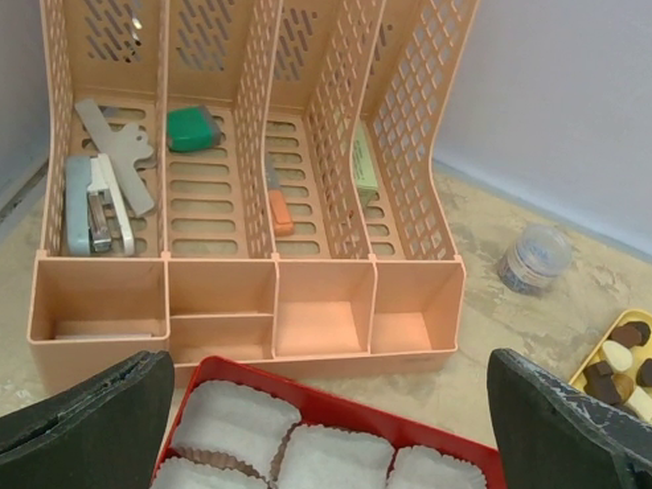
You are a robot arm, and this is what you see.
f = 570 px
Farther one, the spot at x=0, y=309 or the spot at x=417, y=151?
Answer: spot at x=417, y=151
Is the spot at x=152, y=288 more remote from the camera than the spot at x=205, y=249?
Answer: no
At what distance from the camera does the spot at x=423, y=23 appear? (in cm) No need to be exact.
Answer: 55
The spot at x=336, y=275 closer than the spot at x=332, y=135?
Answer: yes
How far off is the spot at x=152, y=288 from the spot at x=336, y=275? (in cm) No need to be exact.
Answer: 14
